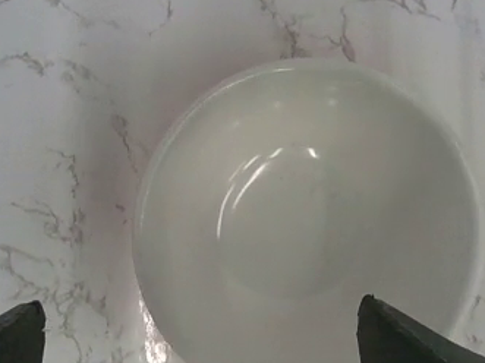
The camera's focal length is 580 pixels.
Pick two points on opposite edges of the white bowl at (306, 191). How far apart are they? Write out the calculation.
Actual span ≈ 11.8 cm
Opposite edges: (159, 330), (448, 130)
Span in the image = √((448 - 159)² + (330 - 130)²) = 351 px
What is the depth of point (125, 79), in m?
0.242
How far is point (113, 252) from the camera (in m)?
0.247
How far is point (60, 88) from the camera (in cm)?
24.2
